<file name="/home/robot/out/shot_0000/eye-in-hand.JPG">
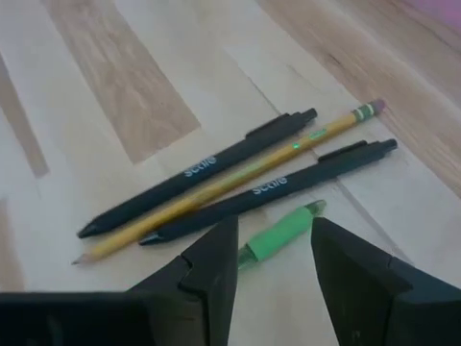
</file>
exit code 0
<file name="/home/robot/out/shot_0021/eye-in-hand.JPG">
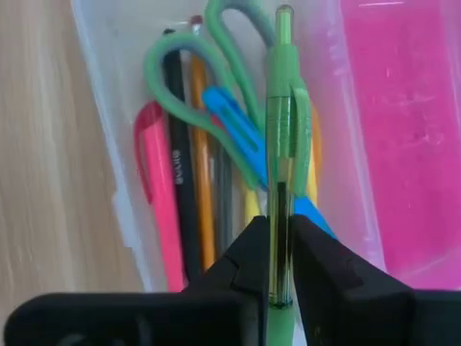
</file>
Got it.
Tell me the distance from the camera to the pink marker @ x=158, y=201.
6.2 inches
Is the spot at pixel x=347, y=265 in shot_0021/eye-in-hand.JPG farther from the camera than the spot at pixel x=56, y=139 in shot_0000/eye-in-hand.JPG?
nope
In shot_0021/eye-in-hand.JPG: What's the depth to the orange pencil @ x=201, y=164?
6.6 inches
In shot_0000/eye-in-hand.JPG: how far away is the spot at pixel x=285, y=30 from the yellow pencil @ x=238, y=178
4.7 inches
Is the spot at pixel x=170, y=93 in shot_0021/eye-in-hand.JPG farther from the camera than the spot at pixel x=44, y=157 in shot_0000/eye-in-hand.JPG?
nope
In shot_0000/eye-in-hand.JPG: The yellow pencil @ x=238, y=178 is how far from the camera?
6.7 inches
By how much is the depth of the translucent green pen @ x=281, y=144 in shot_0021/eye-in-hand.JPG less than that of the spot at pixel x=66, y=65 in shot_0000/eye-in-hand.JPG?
5.2 inches
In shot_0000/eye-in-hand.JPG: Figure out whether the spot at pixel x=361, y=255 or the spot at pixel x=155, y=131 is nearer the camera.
the spot at pixel x=361, y=255
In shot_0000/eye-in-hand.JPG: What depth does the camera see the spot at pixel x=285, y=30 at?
8.6 inches
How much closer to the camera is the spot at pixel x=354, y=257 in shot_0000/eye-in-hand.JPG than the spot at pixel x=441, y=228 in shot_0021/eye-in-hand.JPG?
6.5 inches
